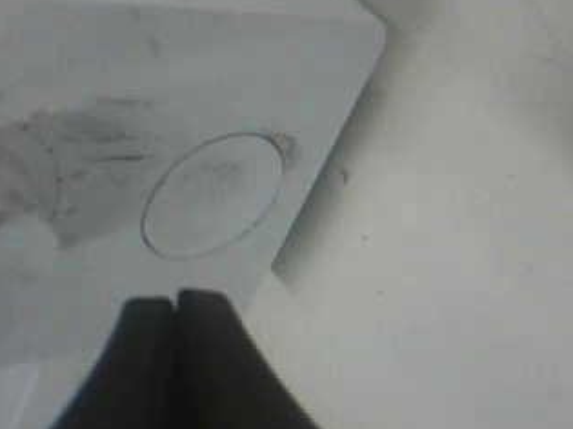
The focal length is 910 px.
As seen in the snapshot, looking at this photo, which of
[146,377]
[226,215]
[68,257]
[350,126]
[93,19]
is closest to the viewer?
[146,377]

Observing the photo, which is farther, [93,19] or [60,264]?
[60,264]

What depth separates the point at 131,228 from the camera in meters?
0.192

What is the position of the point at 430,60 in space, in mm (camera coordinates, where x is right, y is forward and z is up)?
(33, 216, 36)

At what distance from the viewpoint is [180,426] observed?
10.3 cm

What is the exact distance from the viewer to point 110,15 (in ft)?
0.497

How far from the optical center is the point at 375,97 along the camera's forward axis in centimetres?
22.8

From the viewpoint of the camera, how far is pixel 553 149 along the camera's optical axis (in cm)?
19.4

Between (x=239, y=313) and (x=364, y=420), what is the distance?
40 mm

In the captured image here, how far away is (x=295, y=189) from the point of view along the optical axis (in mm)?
217

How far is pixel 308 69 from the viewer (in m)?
0.191

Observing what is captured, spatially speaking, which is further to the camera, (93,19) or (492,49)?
(492,49)

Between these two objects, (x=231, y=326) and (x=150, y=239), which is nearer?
(x=231, y=326)

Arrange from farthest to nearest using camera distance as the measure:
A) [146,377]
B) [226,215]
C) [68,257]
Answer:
[226,215] > [68,257] > [146,377]

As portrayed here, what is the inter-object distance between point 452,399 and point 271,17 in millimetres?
98

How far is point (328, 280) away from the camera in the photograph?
0.803ft

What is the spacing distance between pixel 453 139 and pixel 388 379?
2.42 inches

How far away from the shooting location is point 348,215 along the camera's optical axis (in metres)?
0.238

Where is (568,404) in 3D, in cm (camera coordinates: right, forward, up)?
(5.5, 19.7, -3.7)

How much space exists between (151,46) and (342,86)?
0.055 m

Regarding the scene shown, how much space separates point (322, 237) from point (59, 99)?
0.105 m

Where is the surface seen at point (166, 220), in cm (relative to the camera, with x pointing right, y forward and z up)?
(-2.6, 19.7, -0.2)

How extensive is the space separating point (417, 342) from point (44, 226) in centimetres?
10.5
